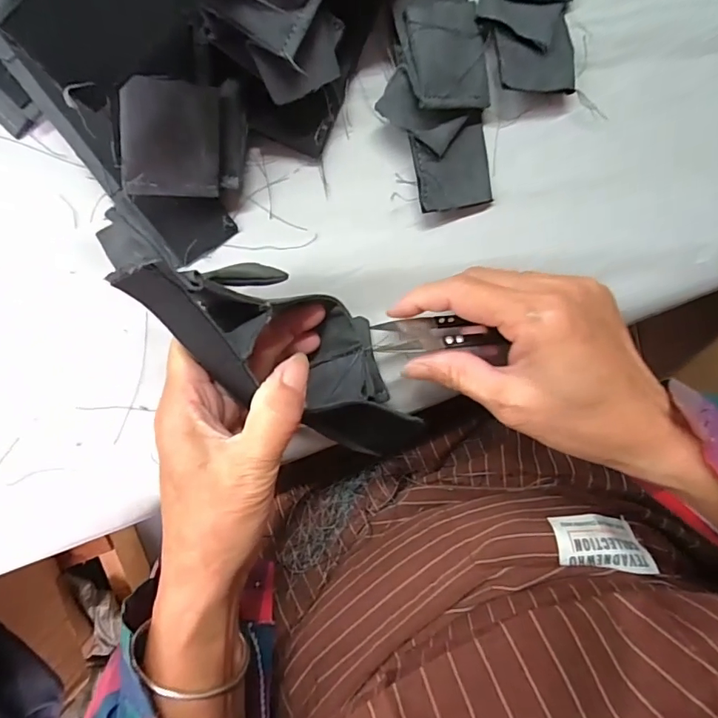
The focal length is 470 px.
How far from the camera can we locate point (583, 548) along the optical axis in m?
0.280

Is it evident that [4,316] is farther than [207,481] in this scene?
Yes

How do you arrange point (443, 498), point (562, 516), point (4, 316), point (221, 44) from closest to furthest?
1. point (221, 44)
2. point (4, 316)
3. point (562, 516)
4. point (443, 498)

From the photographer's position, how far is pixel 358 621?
0.942ft

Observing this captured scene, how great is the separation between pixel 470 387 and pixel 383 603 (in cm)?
14.9

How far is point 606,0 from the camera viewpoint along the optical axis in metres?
0.264

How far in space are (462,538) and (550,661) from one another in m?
0.122

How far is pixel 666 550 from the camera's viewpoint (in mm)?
306

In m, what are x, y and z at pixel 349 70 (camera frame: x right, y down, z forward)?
(-0.005, -0.158, 0.256)

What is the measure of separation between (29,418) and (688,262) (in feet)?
1.279

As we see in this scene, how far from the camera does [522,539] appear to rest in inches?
10.99

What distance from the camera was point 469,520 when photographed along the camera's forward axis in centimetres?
30.4

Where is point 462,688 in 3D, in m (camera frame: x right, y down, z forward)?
(0.037, 0.118, 0.172)

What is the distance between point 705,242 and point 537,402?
0.157m

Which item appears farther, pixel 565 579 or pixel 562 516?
pixel 562 516

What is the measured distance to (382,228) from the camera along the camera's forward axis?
0.272 m

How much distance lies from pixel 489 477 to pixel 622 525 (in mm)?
85

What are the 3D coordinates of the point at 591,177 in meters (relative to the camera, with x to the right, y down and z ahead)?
(0.134, -0.105, 0.273)

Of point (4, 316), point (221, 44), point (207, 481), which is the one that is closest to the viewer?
point (207, 481)

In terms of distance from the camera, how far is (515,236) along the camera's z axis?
272 millimetres

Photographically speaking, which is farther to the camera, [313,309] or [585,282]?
[313,309]

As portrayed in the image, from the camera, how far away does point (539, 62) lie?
0.251 m

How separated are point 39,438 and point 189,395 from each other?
12.8 cm
